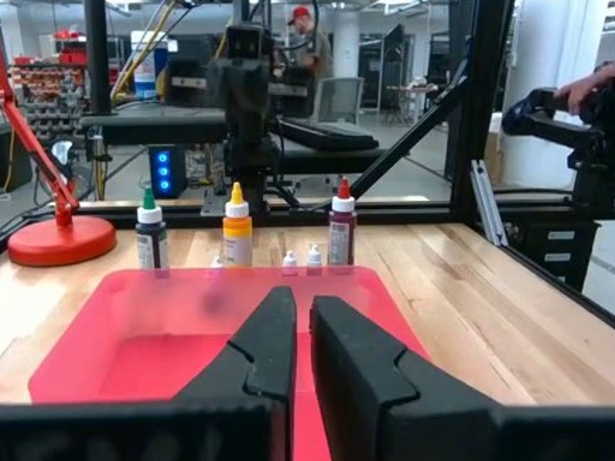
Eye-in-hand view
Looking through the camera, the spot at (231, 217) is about 54.6 centimetres away.
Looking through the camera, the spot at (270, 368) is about 6.7 centimetres away.
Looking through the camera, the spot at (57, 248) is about 63.6 centimetres away.
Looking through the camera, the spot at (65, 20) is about 409.2 centimetres away.
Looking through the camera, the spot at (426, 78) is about 437.3 centimetres away.
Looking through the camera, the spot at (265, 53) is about 55.6 centimetres away.
